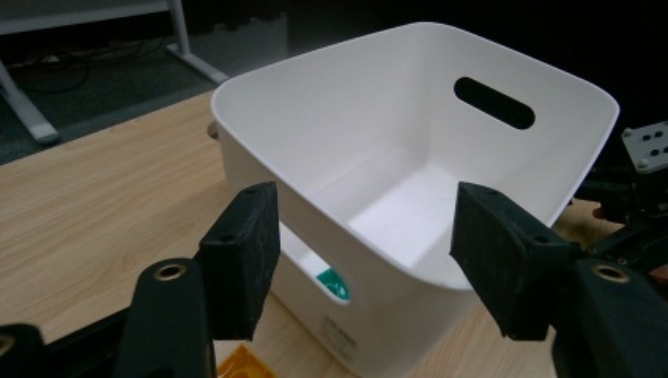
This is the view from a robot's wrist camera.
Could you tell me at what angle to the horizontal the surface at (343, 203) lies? 4 degrees
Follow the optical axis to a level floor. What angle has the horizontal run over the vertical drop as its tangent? 45 degrees
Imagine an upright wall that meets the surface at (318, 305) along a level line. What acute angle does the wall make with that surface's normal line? 87 degrees
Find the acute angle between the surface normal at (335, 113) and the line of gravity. 87 degrees
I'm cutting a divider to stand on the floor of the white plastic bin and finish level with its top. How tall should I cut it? 14.2 centimetres
